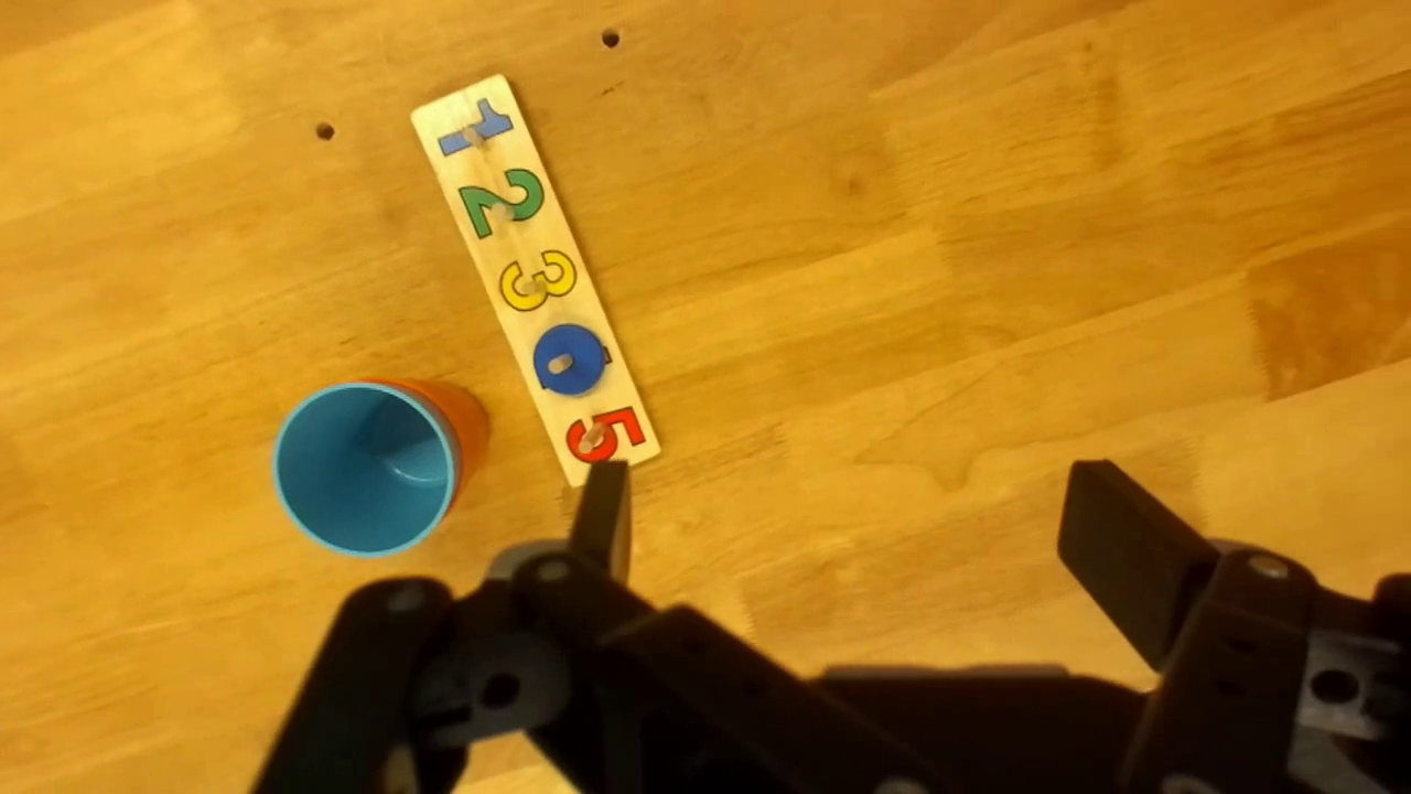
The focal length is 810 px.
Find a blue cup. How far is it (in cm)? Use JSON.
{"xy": [365, 448], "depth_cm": 43.7}
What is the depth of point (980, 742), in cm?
8.5
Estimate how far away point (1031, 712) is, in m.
0.089
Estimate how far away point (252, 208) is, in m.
0.440
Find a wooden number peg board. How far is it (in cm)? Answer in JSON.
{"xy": [472, 130], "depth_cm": 43.0}
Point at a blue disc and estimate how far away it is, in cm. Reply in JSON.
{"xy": [566, 340], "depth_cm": 43.9}
